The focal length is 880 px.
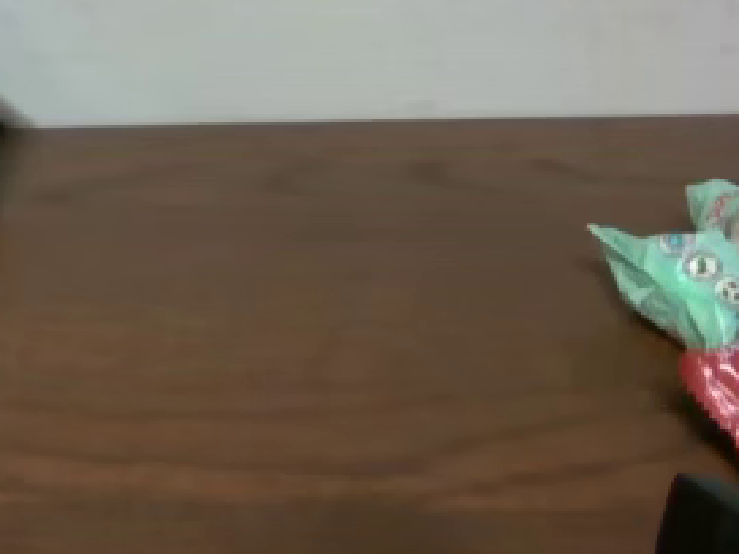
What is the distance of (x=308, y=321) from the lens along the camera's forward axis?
0.419 meters

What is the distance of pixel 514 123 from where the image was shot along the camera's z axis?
62.5cm

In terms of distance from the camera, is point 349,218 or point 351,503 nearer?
point 351,503

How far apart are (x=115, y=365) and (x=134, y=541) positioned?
101mm

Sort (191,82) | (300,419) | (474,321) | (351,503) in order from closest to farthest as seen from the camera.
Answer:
(351,503)
(300,419)
(474,321)
(191,82)

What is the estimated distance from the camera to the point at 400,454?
1.149 feet

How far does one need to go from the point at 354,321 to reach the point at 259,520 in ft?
0.421

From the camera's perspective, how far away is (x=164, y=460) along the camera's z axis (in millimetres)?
336

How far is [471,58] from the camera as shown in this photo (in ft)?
1.975

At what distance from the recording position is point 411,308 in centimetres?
43.3

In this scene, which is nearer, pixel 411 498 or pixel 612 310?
pixel 411 498

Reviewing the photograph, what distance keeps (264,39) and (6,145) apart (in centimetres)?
19.0

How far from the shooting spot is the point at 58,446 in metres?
0.338

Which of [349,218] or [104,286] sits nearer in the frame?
[104,286]

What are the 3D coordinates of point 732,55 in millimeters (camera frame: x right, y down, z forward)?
(229, -144, 621)

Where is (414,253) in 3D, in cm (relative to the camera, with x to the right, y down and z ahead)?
(2.1, -1.2, 47.8)

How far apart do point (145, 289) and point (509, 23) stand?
12.05 inches

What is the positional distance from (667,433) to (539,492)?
0.210 feet

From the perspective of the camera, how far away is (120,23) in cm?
56.2

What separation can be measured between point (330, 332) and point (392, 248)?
0.082m

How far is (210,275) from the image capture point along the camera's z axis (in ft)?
1.471

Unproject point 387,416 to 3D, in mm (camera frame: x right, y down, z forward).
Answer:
(5, 57, 368)

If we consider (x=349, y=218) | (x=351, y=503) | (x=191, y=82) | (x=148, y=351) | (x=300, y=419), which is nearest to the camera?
(x=351, y=503)
